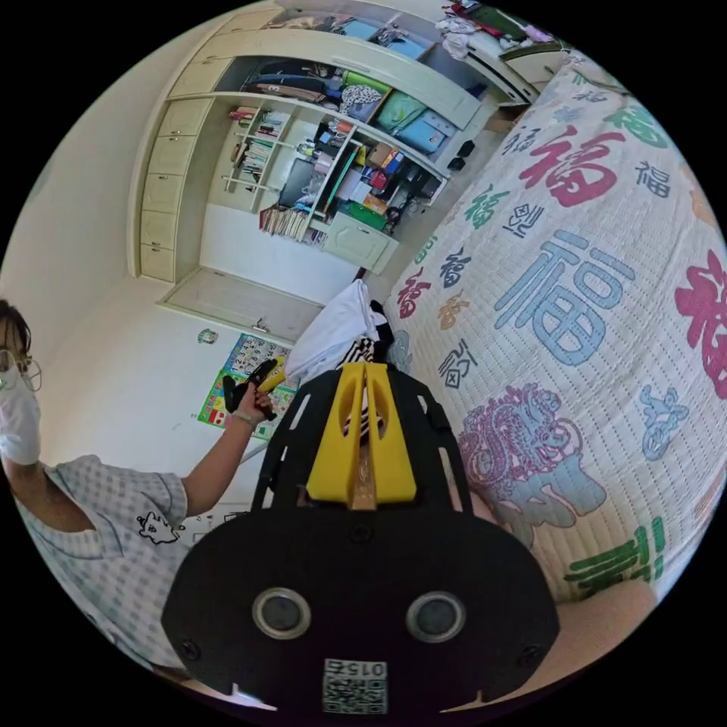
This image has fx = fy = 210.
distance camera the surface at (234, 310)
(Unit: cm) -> 205.9 centimetres
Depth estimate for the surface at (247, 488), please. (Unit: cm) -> 113.6 centimetres
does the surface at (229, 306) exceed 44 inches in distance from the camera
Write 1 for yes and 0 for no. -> 1
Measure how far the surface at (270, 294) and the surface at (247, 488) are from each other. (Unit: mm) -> 2223 millimetres
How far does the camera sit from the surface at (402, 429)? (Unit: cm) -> 7.9 centimetres
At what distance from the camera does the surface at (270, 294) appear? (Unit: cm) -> 249.6 centimetres
